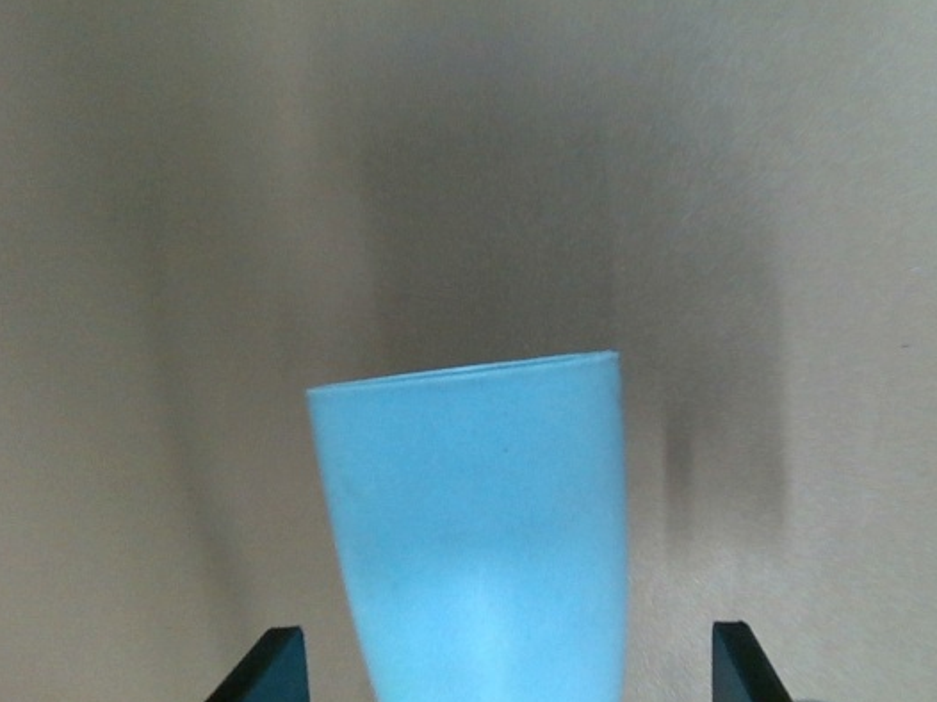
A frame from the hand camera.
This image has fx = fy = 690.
Q: Figure out the distance from the fingertips to the light-blue cup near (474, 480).
a: 0.8 in
b: 1.9 in
c: 1.2 in
A: b: 1.9 in
